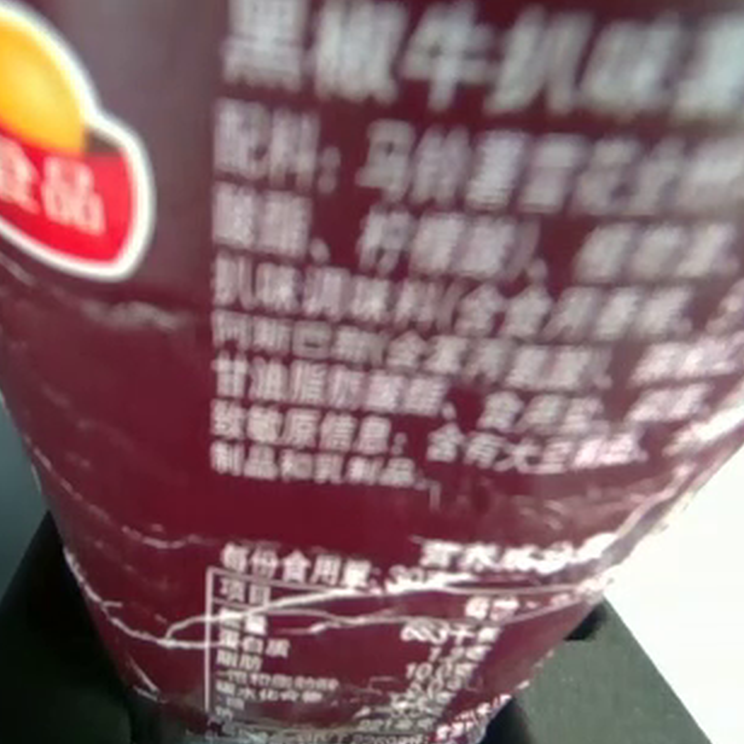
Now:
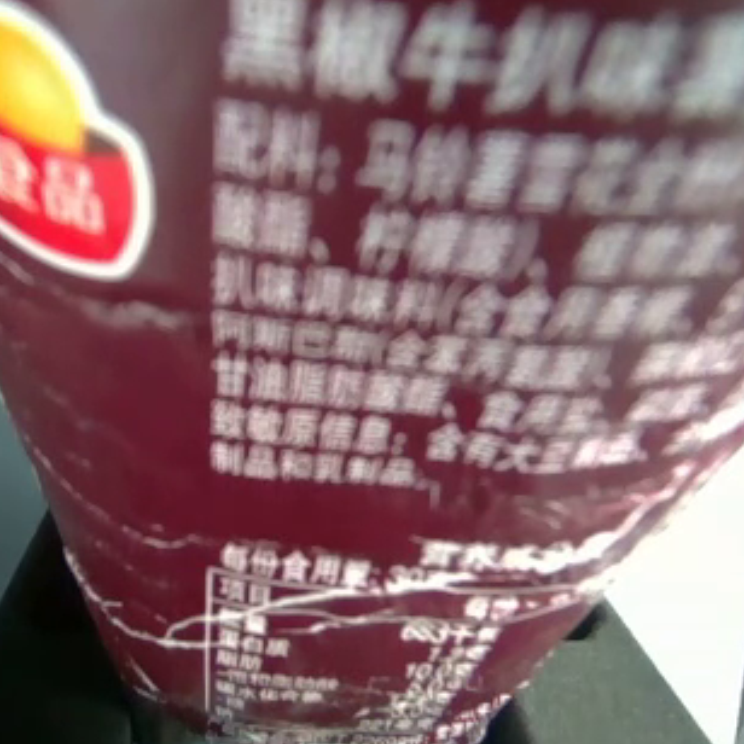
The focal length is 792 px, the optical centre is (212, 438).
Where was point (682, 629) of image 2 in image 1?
[702, 638]
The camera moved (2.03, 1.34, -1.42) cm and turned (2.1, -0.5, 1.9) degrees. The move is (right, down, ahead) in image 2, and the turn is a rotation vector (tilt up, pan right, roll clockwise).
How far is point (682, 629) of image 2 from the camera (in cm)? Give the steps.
Same point in image 1: (702, 638)
Lens distortion: small
Corrected for the turn = (702, 638) rotated by (-2.1, 0.5, -1.9) degrees = (723, 654)
Parallax in x = 723 − 682 = 41 px
Pixels from centre = 723 − 212 = 511 px
Depth = (focal length × move right − pixels from centre × move ahead) / parallax = (792 × 2.03 − 511 × (-1.42)) / 41 = (1607.76 − (-725.62)) / 41 = 2333.38 / 41 = 56.9 cm
